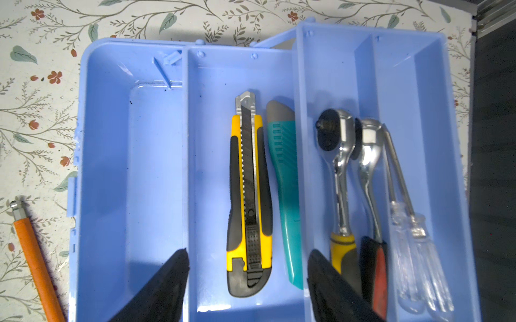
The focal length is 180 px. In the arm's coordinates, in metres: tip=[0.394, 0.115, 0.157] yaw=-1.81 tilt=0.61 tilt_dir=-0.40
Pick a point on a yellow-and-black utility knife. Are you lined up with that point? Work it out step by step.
Yellow-and-black utility knife: at (250, 227)
Going straight down, the gripper lands at: (239, 231)
Error right in the image ≈ 0.009 m
Error up in the image ≈ 0.003 m
Image right, in the arm's axes = (cos(yaw), sin(yaw)) = (cos(-1.81), sin(-1.81)) = (-0.237, -0.972)
Image up, in the arm's axes = (-sin(yaw), cos(yaw)) = (0.972, -0.237)
Move = error right × image right + error up × image up = 0.009 × (-0.237, -0.972) + 0.003 × (0.972, -0.237) = (0.001, -0.009) m
Goal = tip + move = (0.394, 0.115) + (0.001, -0.009) = (0.395, 0.106) m
Distance to move = √(0.001² + (-0.009)²) = 0.009 m
Lined up (within 0.02 m)? 0.009 < 0.02, so yes
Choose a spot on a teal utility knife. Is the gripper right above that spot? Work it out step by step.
Teal utility knife: at (280, 114)
Going straight down, the gripper lands at: (239, 231)
Error right in the image ≈ 0.038 m
Error up in the image ≈ 0.095 m
Image right, in the arm's axes = (cos(yaw), sin(yaw)) = (cos(-1.81), sin(-1.81)) = (-0.237, -0.972)
Image up, in the arm's axes = (-sin(yaw), cos(yaw)) = (0.972, -0.237)
Move = error right × image right + error up × image up = 0.038 × (-0.237, -0.972) + 0.095 × (0.972, -0.237) = (0.083, -0.059) m
Goal = tip + move = (0.394, 0.115) + (0.083, -0.059) = (0.477, 0.056) m
Distance to move = √(0.083² + (-0.059)²) = 0.102 m
Lined up (within 0.02 m)? 0.102 ≥ 0.02, so no
